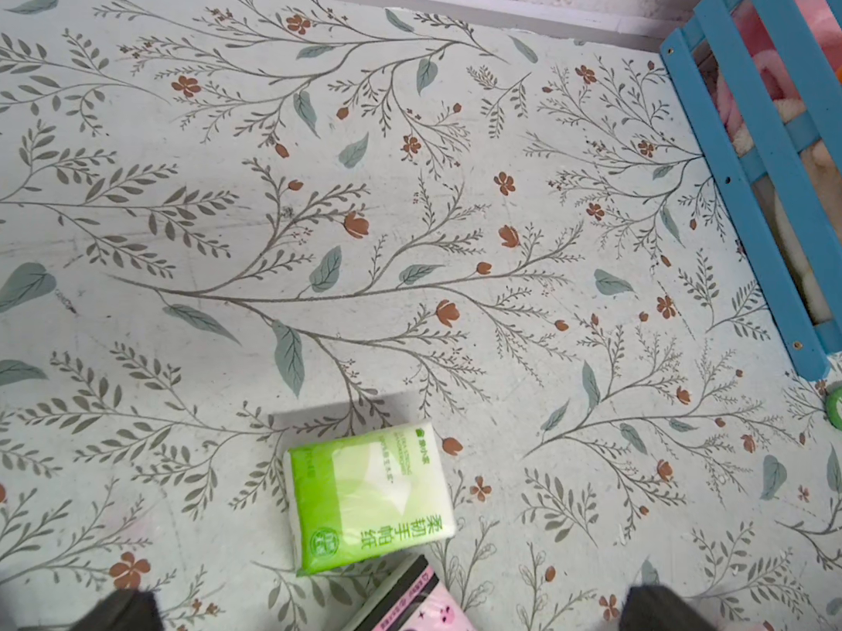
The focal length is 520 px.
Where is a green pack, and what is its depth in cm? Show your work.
Pixel: (366, 487)
Edges: (289, 513), (446, 481)
Size in pixels = √((446 − 289)² + (513 − 481)²) = 160 px
Real size ≈ 7.6 cm
Distance = focal length × real size / size in pixels = 520 × 7.6 / 160 = 24.7 cm
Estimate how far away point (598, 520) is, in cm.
30.5
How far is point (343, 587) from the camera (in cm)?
25.6
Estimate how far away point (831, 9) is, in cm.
35.2
